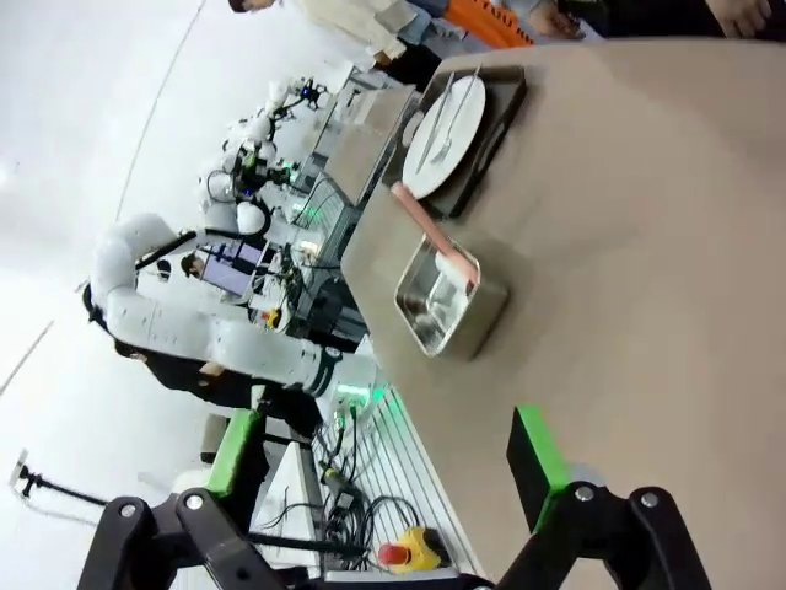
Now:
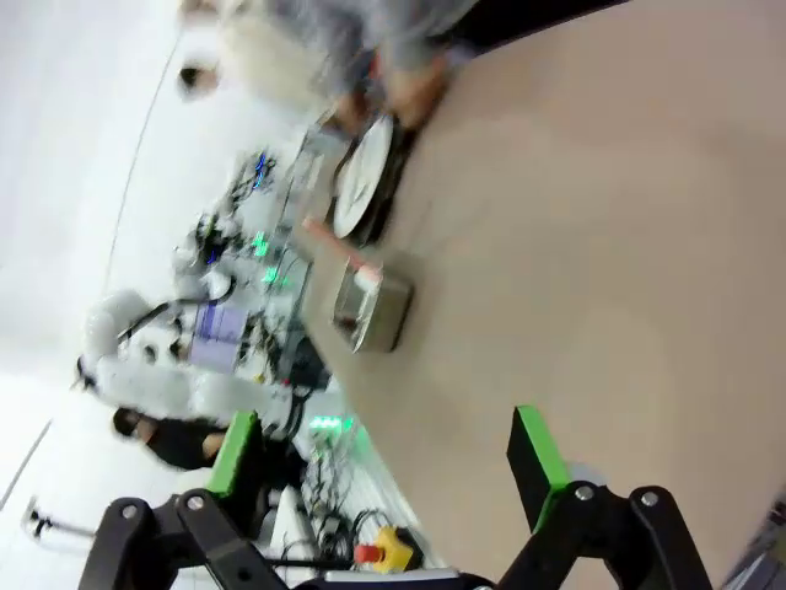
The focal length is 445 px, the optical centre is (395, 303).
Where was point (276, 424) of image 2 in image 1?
[302, 383]
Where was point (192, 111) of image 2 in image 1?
[238, 24]
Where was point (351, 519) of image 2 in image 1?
[369, 498]
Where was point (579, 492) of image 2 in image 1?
on the gripper
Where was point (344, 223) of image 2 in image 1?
[416, 181]
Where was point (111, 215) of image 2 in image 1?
[140, 121]
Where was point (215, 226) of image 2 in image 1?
[258, 154]
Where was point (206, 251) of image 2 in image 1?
[245, 179]
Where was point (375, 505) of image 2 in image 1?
[400, 492]
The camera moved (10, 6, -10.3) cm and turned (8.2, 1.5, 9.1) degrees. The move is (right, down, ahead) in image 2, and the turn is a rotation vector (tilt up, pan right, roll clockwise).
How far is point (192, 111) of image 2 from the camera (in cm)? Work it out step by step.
Match in image 1: (238, 24)
Lens distortion: too large to triangulate
Depth ≈ 444.4 cm
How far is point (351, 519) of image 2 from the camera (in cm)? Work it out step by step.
Match in image 1: (369, 498)
Lens distortion: too large to triangulate
Depth ≈ 95.7 cm
